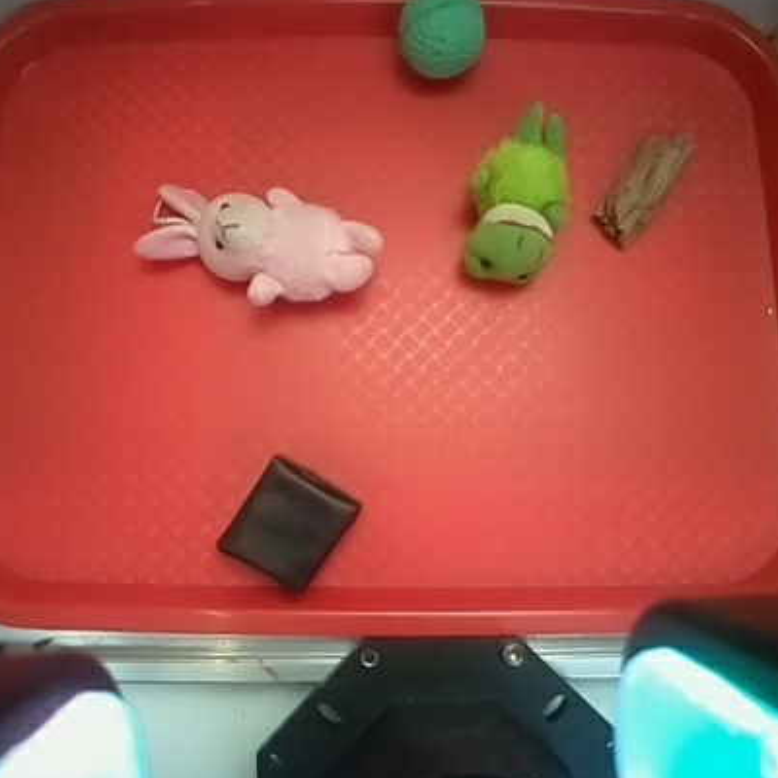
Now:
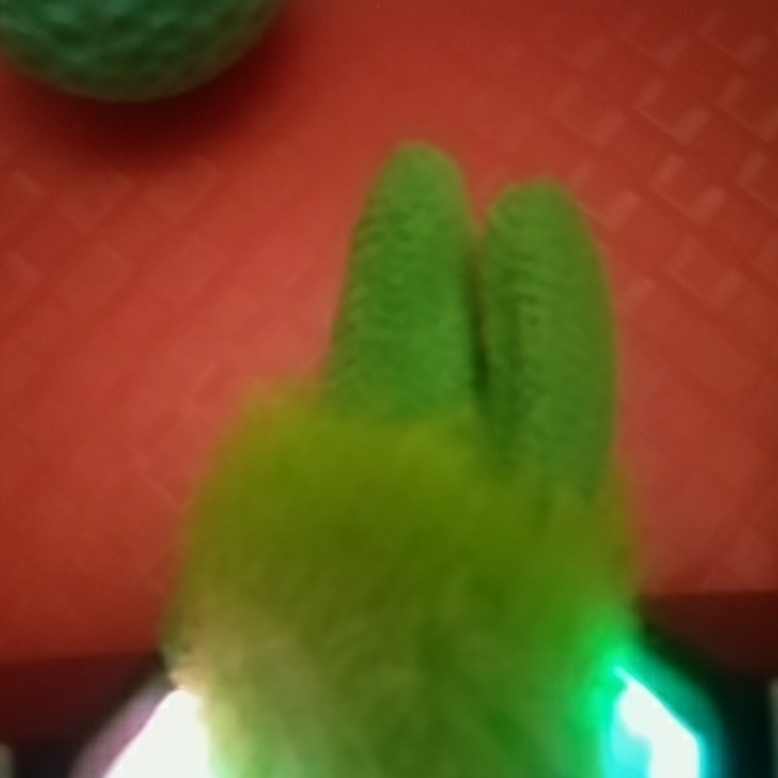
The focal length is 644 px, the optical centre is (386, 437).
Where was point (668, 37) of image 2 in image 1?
[582, 73]
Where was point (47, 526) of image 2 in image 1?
[407, 181]
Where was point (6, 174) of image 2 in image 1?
[397, 91]
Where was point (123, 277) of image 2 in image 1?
[430, 122]
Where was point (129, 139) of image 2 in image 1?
[432, 86]
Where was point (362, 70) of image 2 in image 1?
[496, 75]
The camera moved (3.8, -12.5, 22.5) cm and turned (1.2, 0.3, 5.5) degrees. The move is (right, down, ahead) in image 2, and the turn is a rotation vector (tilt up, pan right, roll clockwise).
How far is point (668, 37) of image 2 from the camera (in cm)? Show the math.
Match in image 1: (582, 73)
Lens distortion: too large to triangulate
Depth by eye ≈ 8.5 cm
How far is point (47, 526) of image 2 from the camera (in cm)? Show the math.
Match in image 1: (407, 181)
Lens distortion: too large to triangulate
Depth by eye ≈ 7.6 cm
